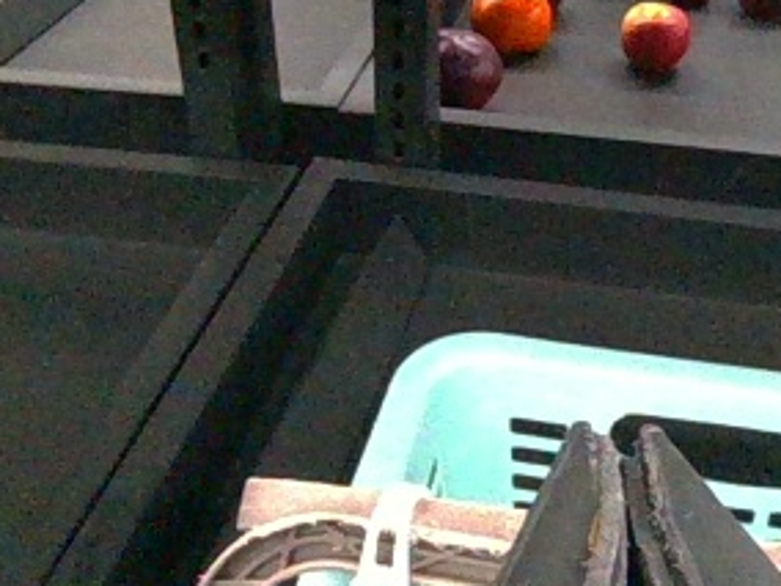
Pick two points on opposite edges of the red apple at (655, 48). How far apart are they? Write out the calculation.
Real size: about 8.2 cm
Edges: (655, 4), (655, 75)
Apparent size = 75 - 4 = 71 px
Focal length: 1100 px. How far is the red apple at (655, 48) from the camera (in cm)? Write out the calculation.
Depth = focal length * real size / apparent size = 1100 * 8.2 / 71 = 127.0 cm
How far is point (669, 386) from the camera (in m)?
0.455
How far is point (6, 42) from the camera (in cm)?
127.3
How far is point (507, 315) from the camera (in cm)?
82.6
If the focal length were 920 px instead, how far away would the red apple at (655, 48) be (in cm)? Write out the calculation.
Depth = focal length * real size / apparent size = 920 * 8.2 / 71 = 106.3 cm
